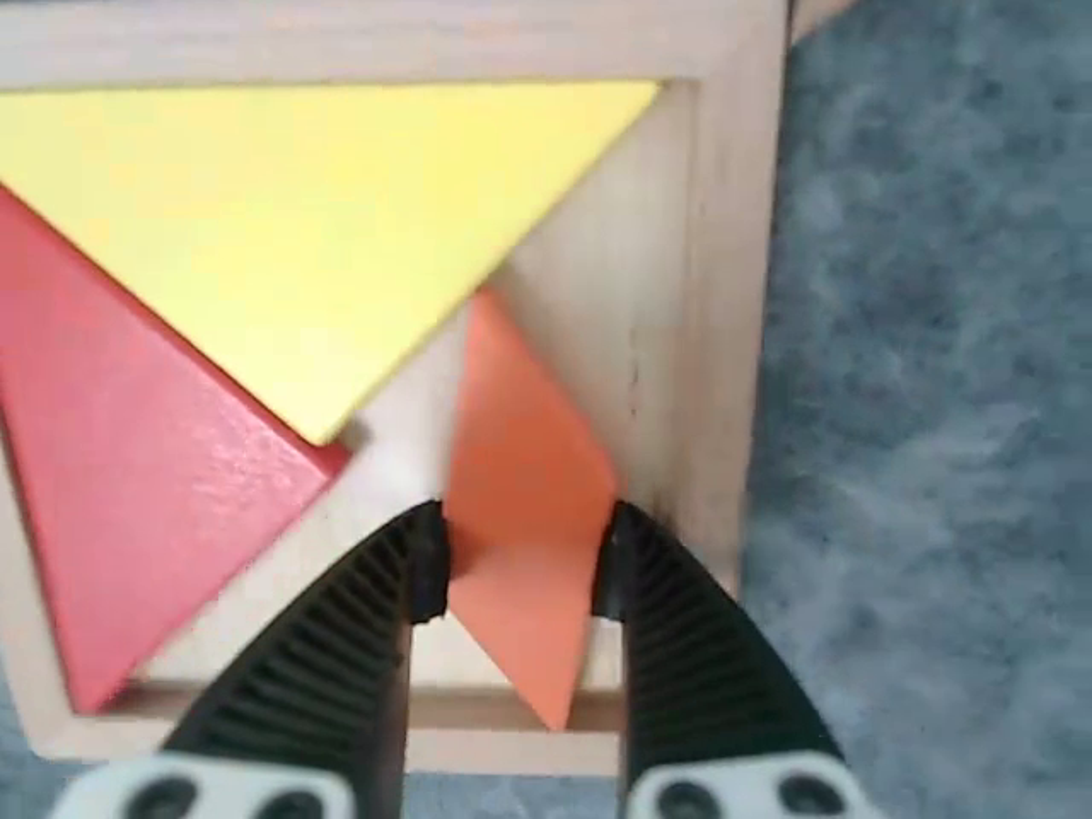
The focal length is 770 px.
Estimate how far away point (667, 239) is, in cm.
10.8
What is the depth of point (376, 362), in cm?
11.3
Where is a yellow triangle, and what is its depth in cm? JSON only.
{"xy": [304, 229], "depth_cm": 10.7}
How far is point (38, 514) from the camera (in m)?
0.124
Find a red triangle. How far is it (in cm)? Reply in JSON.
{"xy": [157, 476], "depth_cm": 12.0}
